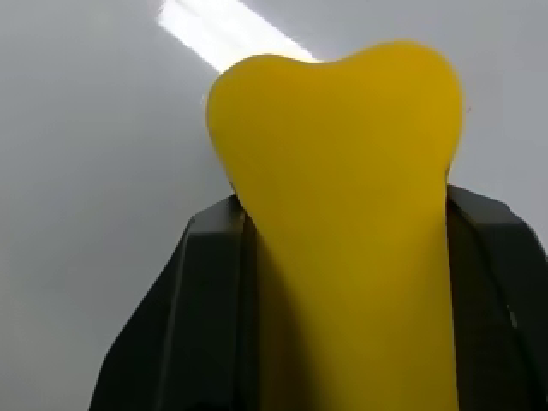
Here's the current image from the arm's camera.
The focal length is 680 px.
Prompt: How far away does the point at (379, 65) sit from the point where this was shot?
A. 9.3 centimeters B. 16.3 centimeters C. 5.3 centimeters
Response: A.

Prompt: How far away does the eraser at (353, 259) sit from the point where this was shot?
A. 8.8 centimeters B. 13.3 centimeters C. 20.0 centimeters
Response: A.

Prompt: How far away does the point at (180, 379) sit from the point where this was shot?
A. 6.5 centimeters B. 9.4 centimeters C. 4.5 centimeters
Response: A.

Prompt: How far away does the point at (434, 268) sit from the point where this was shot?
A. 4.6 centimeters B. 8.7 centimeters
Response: B.

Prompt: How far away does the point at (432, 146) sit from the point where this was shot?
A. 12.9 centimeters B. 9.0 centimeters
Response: B.

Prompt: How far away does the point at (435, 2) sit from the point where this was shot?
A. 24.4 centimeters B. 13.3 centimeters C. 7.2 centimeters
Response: B.

